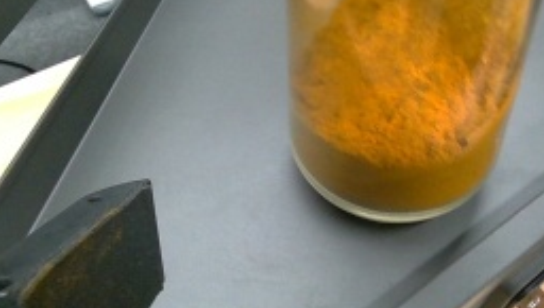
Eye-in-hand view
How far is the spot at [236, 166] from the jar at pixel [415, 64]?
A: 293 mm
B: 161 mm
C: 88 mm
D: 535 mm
C
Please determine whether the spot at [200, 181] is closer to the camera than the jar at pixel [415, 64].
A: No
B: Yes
A
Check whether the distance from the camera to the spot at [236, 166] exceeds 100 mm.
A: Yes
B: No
A
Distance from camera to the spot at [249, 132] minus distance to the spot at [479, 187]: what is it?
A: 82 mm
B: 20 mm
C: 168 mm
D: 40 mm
D
